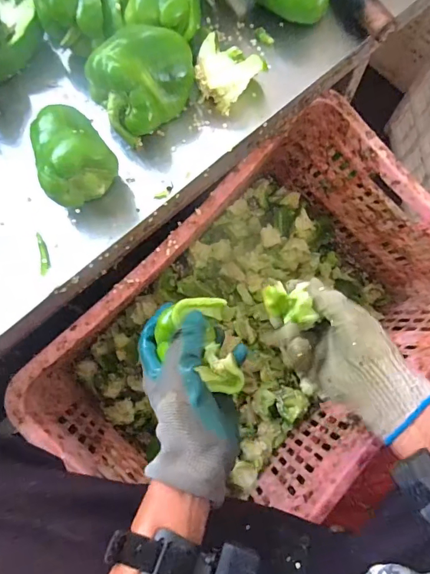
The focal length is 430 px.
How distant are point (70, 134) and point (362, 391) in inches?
13.32

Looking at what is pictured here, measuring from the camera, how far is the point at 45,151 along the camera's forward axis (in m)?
0.376

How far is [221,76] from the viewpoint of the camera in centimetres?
43.2

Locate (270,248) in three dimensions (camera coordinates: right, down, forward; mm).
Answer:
(88, -61, 694)

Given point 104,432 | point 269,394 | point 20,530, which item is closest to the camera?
point 20,530

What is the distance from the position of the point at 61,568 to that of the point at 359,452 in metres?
0.330

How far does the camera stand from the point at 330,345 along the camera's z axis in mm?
417

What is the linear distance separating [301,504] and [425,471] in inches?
9.19

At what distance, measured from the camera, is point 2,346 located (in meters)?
0.419

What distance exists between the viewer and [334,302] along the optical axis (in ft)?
1.322

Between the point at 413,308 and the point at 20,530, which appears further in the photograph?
the point at 413,308

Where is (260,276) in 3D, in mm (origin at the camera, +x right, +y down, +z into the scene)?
(70, -16, 674)

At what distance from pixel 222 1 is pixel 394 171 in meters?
0.279

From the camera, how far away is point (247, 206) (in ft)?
2.455

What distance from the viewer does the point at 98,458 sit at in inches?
19.71

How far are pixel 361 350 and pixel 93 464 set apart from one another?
312mm

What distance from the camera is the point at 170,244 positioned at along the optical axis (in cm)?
47.9

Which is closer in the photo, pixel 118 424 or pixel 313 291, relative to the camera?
pixel 313 291

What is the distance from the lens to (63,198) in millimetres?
401

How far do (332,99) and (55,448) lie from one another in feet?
1.646

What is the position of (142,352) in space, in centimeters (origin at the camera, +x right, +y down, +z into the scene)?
(-7.0, 6.3, 41.9)

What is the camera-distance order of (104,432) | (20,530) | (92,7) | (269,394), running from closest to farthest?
(20,530)
(92,7)
(104,432)
(269,394)

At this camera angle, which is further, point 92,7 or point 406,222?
point 406,222
